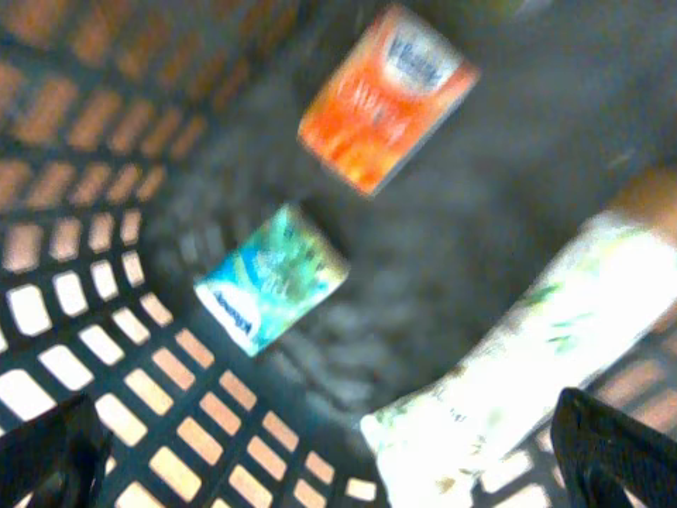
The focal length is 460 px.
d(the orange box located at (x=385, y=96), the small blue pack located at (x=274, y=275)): 0.106 meters
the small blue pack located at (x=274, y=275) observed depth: 0.243 meters
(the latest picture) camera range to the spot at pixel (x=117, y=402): 0.211 meters
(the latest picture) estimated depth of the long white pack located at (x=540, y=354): 0.211 meters
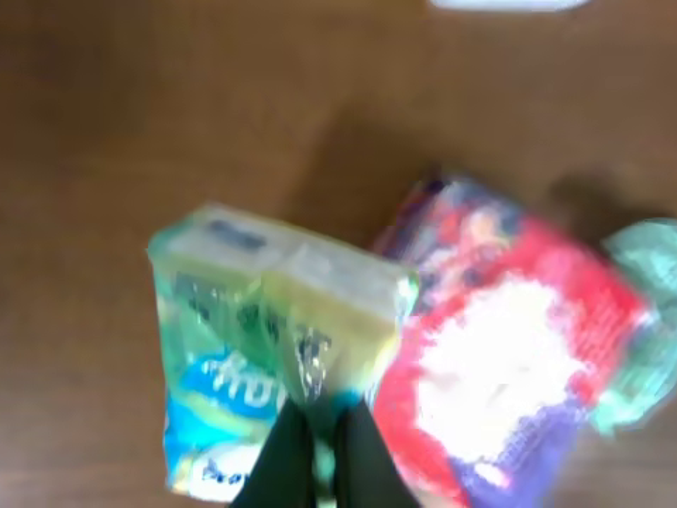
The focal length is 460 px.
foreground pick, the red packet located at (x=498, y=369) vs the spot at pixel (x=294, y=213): The red packet located at (x=498, y=369)
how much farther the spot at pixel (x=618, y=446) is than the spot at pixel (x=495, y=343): 0.086 meters
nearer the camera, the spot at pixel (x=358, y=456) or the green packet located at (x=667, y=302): The spot at pixel (x=358, y=456)
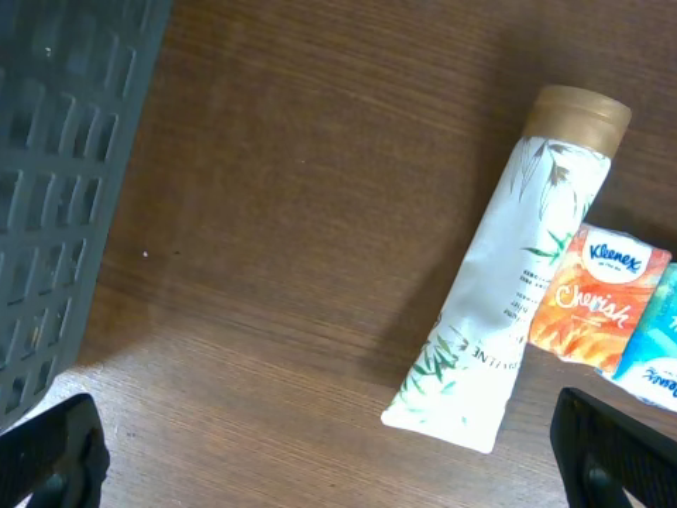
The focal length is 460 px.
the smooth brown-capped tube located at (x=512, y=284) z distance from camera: 0.248 meters
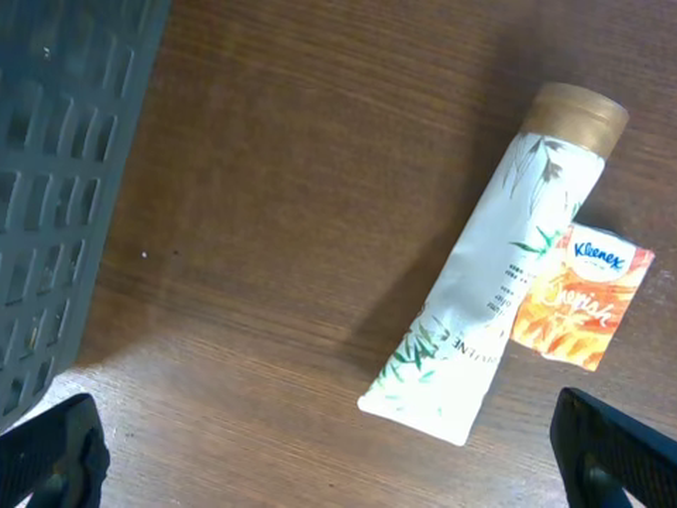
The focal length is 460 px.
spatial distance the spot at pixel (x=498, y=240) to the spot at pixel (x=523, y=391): 0.105 meters
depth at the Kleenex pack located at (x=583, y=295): 0.258 meters
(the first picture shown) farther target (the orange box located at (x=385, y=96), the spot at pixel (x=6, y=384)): The orange box located at (x=385, y=96)
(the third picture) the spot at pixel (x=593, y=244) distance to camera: 0.258 meters
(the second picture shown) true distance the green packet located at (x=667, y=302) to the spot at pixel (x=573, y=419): 0.077 meters
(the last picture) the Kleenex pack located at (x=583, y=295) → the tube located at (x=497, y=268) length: 0.052 meters
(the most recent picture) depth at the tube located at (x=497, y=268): 0.254 meters
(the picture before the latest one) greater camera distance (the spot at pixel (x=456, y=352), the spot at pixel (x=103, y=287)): The spot at pixel (x=103, y=287)
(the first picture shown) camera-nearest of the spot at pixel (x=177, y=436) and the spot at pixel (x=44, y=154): The spot at pixel (x=44, y=154)
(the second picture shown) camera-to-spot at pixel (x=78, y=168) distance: 0.215 meters
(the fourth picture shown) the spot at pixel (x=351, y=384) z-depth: 0.299 meters
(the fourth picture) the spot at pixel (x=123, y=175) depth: 0.302 meters
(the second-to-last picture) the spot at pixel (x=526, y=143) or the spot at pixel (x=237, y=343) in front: The spot at pixel (x=526, y=143)
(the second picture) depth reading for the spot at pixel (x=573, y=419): 0.203 meters
